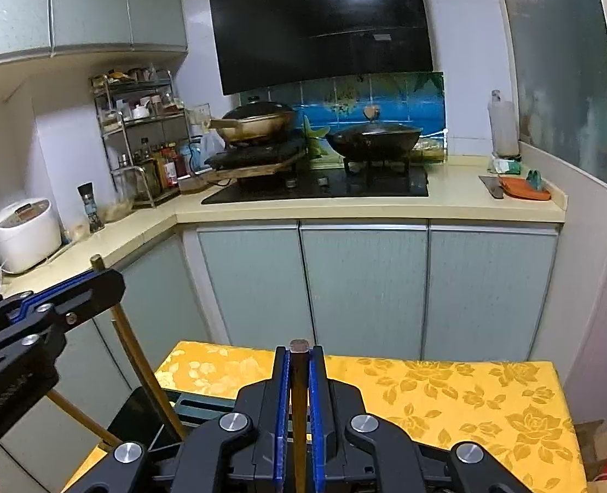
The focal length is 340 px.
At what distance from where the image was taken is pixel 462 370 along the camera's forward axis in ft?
1.431

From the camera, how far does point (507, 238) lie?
78.5 centimetres

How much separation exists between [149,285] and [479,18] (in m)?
1.562

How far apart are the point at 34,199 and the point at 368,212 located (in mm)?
1089

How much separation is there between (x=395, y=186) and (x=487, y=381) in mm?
690

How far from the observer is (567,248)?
675 millimetres

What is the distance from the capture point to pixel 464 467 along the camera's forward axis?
0.186 feet

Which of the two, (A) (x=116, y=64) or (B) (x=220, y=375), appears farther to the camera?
(A) (x=116, y=64)

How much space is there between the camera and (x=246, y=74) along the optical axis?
1.241m

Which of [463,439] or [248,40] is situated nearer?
[463,439]

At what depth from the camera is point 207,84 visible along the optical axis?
1434 mm

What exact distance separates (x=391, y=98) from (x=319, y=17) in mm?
430

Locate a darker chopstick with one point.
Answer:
(299, 438)

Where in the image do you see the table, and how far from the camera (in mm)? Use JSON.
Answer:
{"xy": [466, 410], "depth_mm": 372}

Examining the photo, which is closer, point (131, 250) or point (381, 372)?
point (381, 372)

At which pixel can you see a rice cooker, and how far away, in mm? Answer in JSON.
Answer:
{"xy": [23, 235], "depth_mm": 774}

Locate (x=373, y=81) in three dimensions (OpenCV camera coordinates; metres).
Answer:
(0.279, -0.670, 1.230)

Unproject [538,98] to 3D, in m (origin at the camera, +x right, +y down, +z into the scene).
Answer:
(0.761, -0.503, 0.823)

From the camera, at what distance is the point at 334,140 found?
3.399ft

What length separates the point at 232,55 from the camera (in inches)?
47.81
